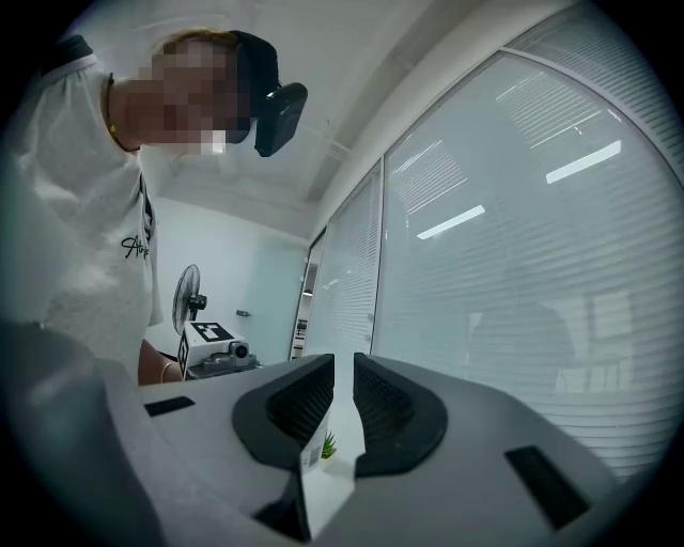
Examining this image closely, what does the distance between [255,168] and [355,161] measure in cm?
186.4

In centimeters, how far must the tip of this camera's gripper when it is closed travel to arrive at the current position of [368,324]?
66.2

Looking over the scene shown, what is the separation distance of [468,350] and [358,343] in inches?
20.05

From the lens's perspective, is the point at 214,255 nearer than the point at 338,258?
No

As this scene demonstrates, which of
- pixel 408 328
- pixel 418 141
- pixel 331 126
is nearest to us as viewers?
pixel 408 328

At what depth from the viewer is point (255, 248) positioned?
2.289 meters

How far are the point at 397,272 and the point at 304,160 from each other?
8.190 ft

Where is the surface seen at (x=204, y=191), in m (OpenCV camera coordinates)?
(-2.359, -1.406, 2.037)

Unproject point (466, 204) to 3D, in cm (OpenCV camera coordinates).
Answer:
(39.7, -23.0, 42.9)

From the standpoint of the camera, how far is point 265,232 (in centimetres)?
240.5

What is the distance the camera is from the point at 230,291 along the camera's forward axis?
201.4 centimetres

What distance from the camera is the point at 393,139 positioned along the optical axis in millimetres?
912

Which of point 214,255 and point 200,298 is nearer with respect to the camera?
point 200,298

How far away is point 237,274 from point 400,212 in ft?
7.543

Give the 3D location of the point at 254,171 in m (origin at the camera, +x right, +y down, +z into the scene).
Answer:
(-1.570, -1.815, 2.332)

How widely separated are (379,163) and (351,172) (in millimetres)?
652

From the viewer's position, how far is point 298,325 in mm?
2337

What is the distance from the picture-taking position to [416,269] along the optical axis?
57.7cm

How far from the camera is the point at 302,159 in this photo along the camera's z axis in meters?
2.164

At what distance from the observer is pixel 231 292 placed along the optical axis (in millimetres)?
2017

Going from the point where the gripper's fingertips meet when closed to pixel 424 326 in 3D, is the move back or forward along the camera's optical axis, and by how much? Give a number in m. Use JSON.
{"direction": "forward", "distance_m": 0.377}

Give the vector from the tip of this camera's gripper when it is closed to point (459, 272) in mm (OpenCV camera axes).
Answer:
(347, -59, 317)

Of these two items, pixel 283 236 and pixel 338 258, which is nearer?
pixel 338 258

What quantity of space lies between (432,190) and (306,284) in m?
2.211

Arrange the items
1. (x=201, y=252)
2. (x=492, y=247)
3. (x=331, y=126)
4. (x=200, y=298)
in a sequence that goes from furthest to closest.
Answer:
(x=201, y=252) → (x=331, y=126) → (x=200, y=298) → (x=492, y=247)

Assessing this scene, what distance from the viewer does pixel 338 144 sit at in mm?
1639

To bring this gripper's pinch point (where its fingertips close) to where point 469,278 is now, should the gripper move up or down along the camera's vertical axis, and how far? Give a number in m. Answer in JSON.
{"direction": "up", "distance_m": 0.044}
